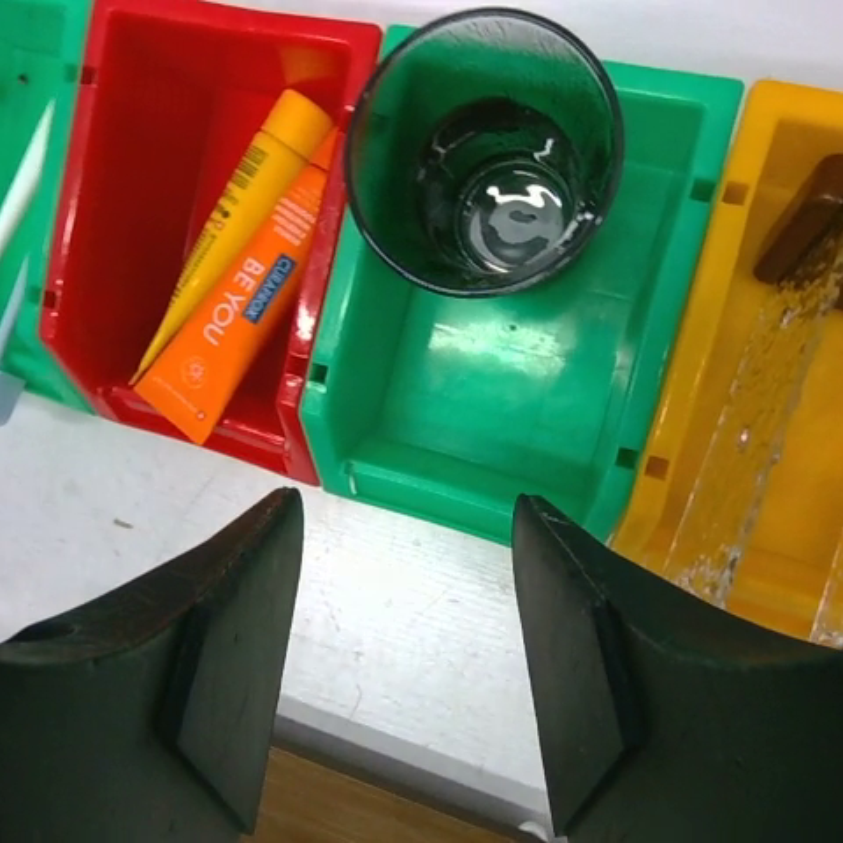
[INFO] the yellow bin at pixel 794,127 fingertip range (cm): 16.9
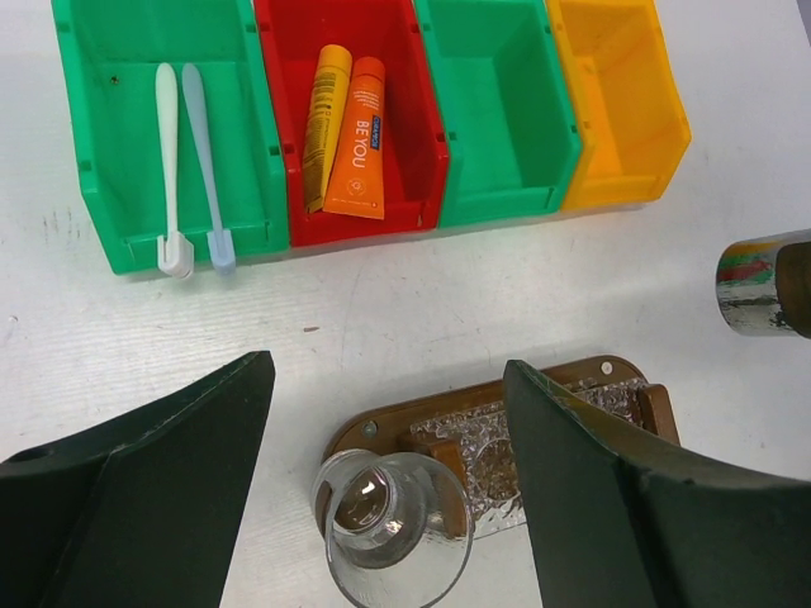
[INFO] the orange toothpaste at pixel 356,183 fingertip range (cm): 25.7
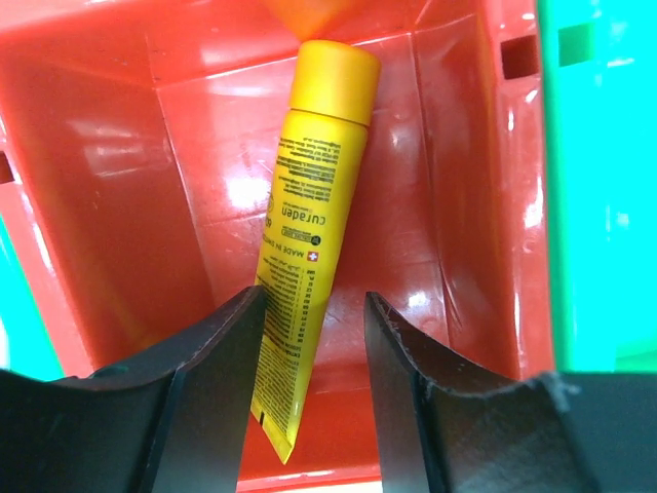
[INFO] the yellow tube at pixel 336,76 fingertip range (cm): 7.6
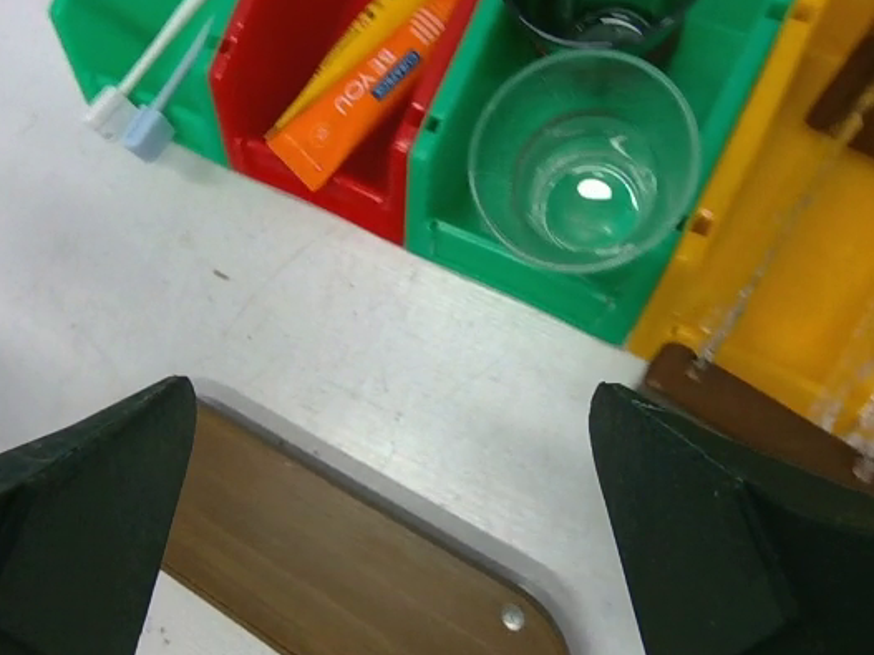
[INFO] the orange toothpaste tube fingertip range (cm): 23.2
